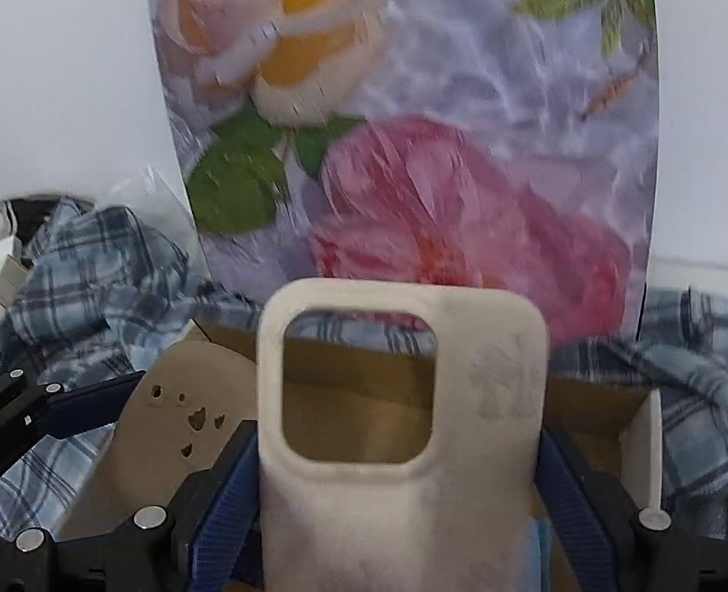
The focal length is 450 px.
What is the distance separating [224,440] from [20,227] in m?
0.533

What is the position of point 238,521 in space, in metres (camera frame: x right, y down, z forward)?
(-0.029, 0.050, 0.089)

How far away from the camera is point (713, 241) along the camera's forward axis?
8.69 inches

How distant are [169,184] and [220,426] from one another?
0.326 meters

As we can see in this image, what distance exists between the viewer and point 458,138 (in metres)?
0.191

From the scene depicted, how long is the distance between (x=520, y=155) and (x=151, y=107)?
0.317 m

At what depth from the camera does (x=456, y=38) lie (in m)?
0.168

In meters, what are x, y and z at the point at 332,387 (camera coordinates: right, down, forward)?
(-0.017, 0.048, 0.232)

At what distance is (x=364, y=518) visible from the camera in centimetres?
9.6

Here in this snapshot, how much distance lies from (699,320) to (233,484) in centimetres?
22.0

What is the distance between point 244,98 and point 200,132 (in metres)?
0.050

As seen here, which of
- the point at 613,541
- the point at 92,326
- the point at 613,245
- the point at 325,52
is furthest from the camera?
the point at 92,326

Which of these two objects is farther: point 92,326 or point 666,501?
point 92,326

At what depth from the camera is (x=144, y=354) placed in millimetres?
277

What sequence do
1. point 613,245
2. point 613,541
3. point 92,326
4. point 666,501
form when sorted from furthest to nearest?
point 92,326
point 613,245
point 666,501
point 613,541

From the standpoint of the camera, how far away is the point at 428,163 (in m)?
0.205

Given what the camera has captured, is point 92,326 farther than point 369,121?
Yes

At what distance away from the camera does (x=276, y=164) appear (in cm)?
25.2

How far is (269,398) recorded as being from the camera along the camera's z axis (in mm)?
107

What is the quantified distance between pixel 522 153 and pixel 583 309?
0.081 m

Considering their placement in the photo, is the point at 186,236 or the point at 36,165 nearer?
the point at 186,236

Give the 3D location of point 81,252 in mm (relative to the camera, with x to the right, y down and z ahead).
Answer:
(-252, -40, 342)

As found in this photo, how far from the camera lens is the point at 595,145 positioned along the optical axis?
161 mm
